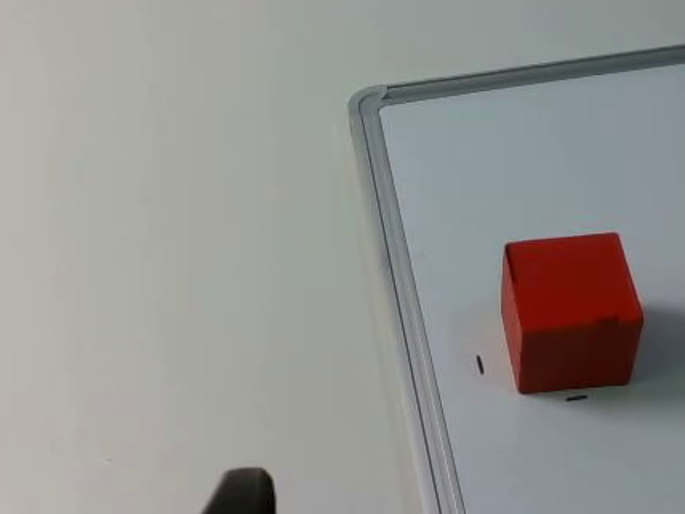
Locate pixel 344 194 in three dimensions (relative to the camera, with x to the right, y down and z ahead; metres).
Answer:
(0.001, -0.035, 0.548)

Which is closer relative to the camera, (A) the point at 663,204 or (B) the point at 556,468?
(B) the point at 556,468

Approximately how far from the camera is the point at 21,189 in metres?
0.569

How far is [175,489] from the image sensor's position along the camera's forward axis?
43.5 cm

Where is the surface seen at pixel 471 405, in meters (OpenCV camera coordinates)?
(0.059, 0.068, 0.449)

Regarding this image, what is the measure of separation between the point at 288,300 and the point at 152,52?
0.238 meters

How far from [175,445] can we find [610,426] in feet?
0.641

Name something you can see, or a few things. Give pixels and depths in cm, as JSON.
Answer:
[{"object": "red cube", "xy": [572, 311], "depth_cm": 41.3}]

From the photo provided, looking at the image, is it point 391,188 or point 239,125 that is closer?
point 391,188

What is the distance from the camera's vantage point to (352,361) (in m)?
0.473

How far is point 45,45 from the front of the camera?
2.171 feet

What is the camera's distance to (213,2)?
0.682 m

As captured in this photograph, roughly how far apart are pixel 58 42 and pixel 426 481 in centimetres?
40.8

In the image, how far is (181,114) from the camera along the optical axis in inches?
23.79

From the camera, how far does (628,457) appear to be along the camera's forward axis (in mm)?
426

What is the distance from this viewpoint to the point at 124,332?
1.623 feet

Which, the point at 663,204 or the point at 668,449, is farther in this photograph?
the point at 663,204

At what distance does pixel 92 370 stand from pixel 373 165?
194 millimetres
